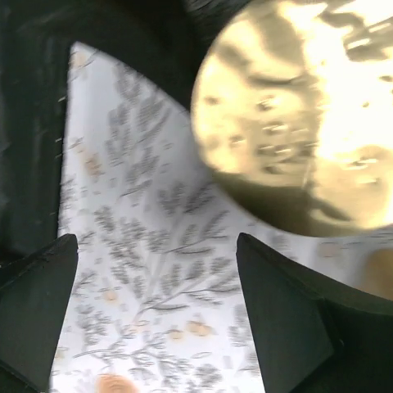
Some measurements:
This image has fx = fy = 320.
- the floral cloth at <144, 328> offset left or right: left by 1.0 cm
